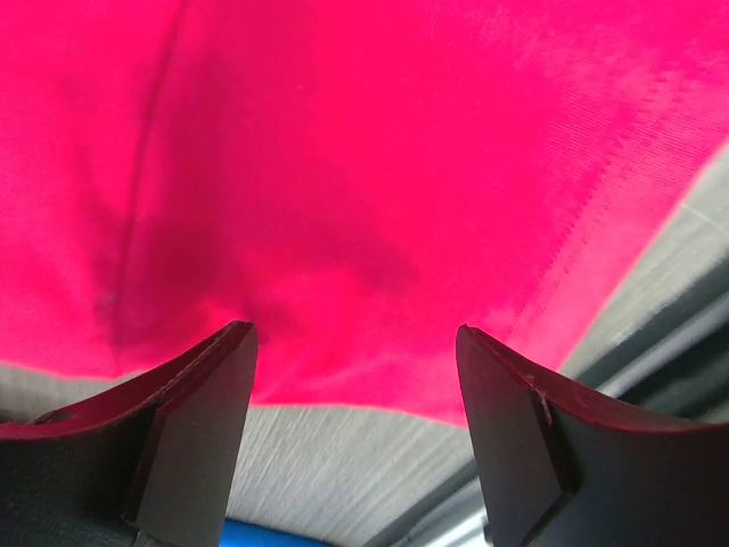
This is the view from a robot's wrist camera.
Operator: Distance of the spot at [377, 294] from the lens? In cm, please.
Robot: Estimated at 14.8 cm.
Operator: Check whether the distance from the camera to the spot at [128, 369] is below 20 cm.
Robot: Yes.
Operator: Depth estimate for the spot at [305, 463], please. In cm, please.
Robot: Close to 23.9 cm.
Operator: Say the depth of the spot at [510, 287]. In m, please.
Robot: It's about 0.148 m away.
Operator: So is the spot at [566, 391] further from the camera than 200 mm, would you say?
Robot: No.
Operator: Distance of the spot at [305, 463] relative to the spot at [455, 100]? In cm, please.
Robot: That's roughly 20.1 cm.
